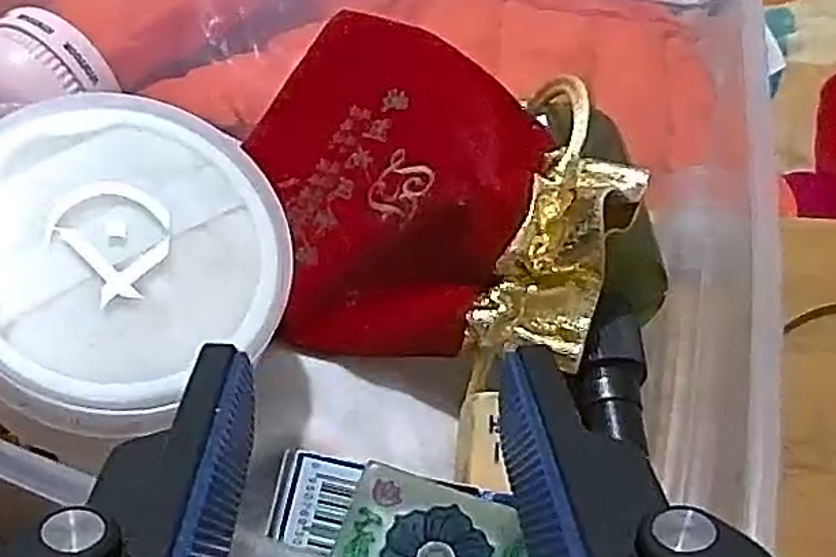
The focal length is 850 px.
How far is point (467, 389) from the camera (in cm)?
16.8
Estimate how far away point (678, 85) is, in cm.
20.8
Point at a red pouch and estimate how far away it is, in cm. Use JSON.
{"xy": [398, 201], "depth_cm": 16.9}
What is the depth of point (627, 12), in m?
0.204
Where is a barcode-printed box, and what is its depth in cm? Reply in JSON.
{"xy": [323, 501], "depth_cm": 14.1}
